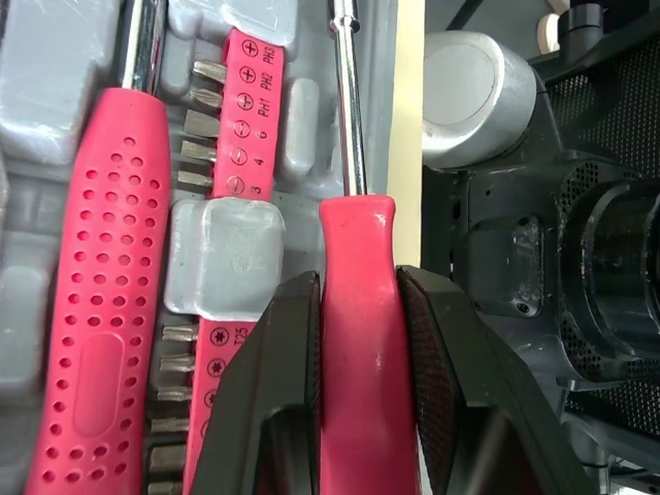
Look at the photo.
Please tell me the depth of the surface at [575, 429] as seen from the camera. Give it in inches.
14.0 inches.
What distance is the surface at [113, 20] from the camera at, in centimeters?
10.2 centimeters.
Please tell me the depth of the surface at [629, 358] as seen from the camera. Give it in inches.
8.1 inches.
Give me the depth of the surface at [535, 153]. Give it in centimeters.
25.1 centimeters.
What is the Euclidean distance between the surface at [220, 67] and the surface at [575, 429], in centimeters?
41.4 centimeters.
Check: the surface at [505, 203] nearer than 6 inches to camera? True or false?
False.
